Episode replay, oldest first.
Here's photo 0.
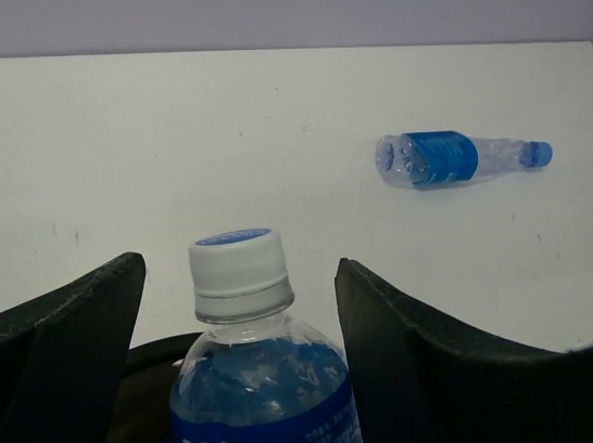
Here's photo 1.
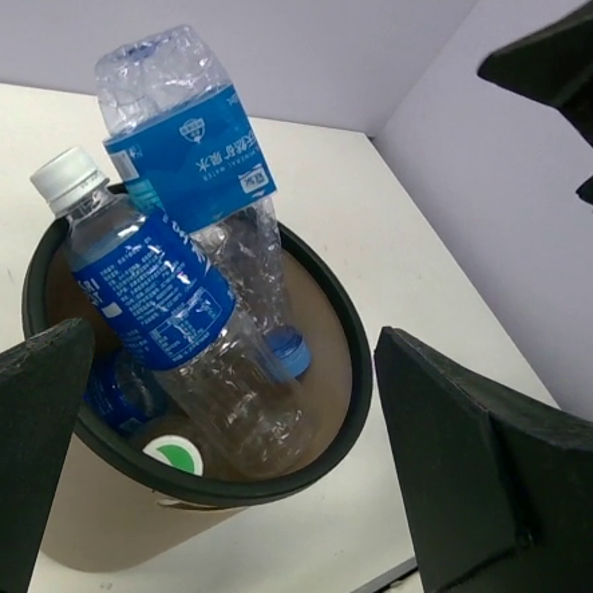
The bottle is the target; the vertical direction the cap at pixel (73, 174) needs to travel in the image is down.
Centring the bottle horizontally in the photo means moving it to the right.
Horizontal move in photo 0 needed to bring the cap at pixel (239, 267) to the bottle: right.
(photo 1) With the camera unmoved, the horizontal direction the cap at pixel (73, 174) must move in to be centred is right.
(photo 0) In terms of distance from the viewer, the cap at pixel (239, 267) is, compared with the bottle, closer.
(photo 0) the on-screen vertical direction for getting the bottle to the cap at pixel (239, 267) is down
